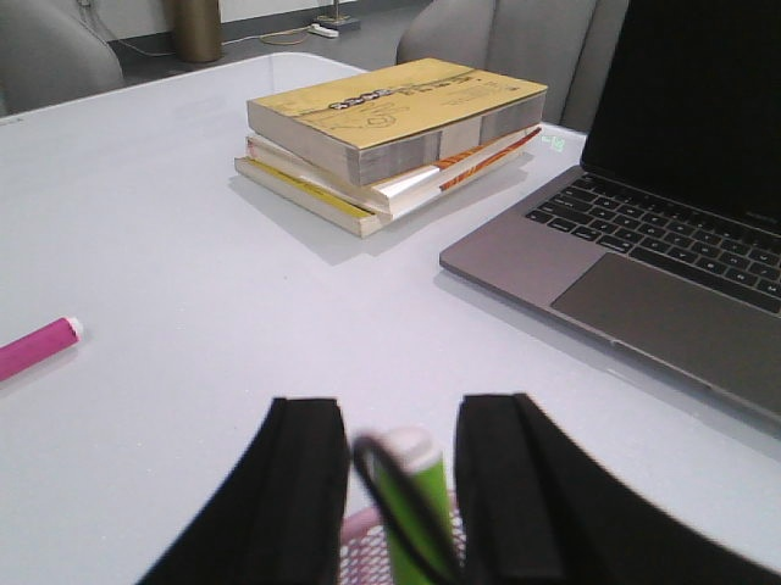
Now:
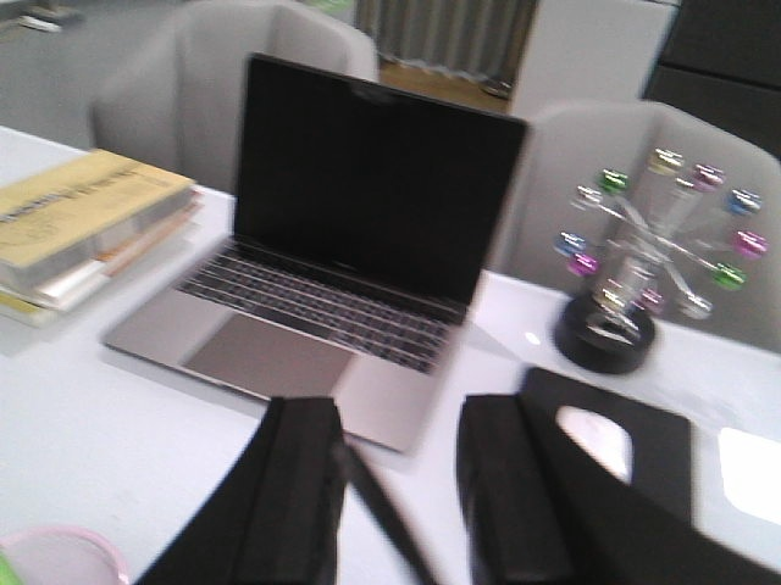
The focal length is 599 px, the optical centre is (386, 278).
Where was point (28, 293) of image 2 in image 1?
[356, 193]
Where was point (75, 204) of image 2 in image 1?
[410, 98]
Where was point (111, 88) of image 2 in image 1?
[422, 24]
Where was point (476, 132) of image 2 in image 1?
out of view
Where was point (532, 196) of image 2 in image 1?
out of view
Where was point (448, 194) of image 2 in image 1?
out of view
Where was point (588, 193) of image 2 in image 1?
out of view
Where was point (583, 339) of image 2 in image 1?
out of view
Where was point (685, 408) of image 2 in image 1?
out of view
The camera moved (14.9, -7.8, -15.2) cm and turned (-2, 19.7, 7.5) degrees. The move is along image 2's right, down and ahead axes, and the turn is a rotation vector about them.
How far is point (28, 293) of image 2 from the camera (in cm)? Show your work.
Match in image 1: (356, 193)
Lens distortion: small
With the camera's turn undone = (356, 193) rotated by (2, -19.7, -7.5) degrees = (123, 183)
Disparity in y = 183 - 293 = -110 px
Pixels from centre = 183 - 278 = -95 px
Depth = (focal length * move down - pixels from centre * move ahead) / disparity = (599 * (-7.8) - (-95) * (-15.2)) / (-110) = (-4672.2 - 1444) / (-110) = -6116.2 / (-110) = 55.6 cm
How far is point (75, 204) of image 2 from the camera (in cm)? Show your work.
Match in image 1: (410, 98)
Lens distortion: small
With the camera's turn undone = (410, 98) rotated by (2, -19.7, -7.5) degrees = (170, 77)
Disparity in y = 77 - 204 = -127 px
Pixels from centre = 77 - 278 = -201 px
Depth = (focal length * move down - pixels from centre * move ahead) / disparity = (599 * (-7.8) - (-201) * (-15.2)) / (-127) = (-4672.2 - 3055.2) / (-127) = -7727.4 / (-127) = 60.8 cm
